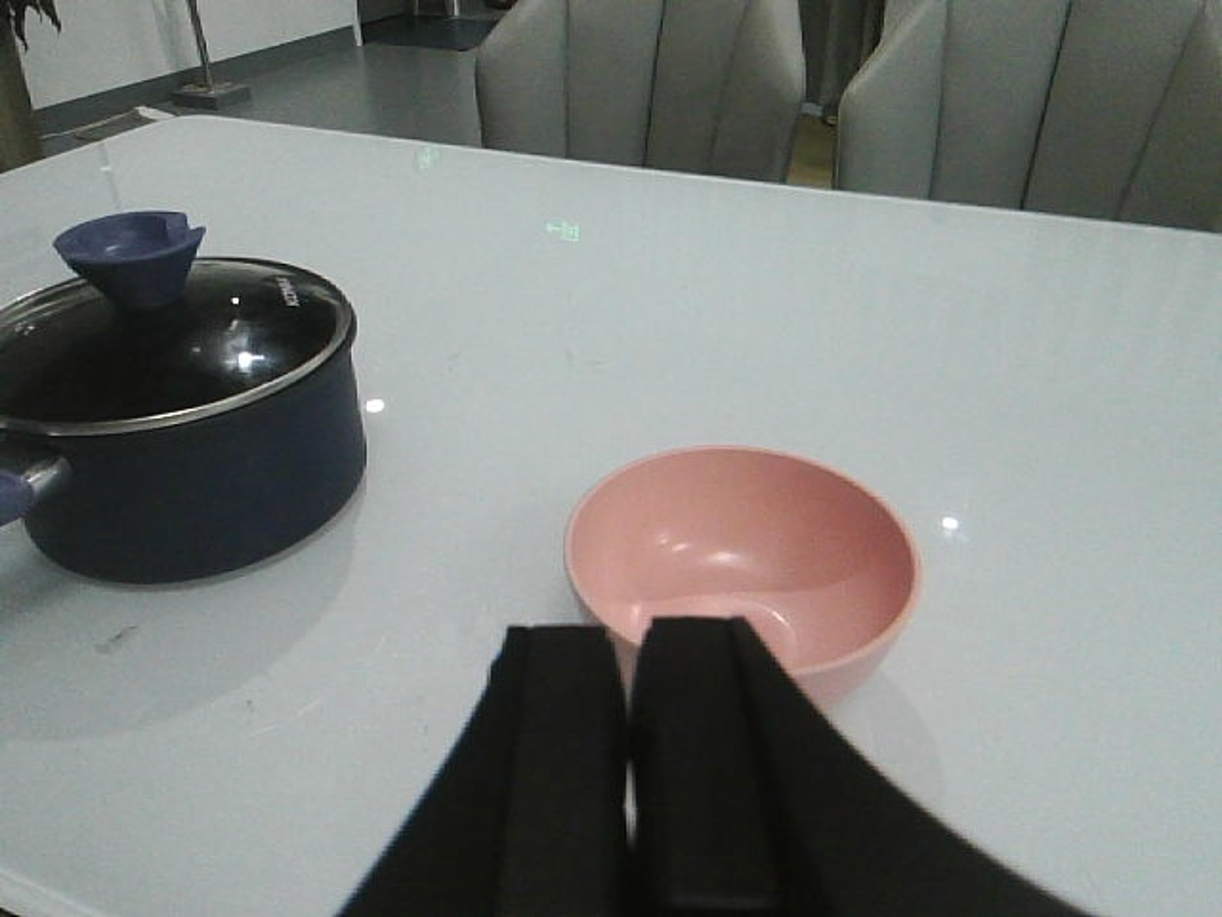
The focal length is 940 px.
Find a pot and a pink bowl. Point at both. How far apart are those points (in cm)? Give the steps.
Pot: pixel (184, 438), depth ≈ 37.9 cm
Pink bowl: pixel (760, 535), depth ≈ 41.2 cm
Offset in the image plane ≈ 24.1 cm
Depth offset = 41.2 − 37.9 = 3.3 cm
Distance = √(offset in the image plane² + depth offset²) = √(24.1² + 3.3²) = 24.3 cm
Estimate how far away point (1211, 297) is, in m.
0.664
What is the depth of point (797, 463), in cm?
40.7
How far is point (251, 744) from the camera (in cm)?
35.3
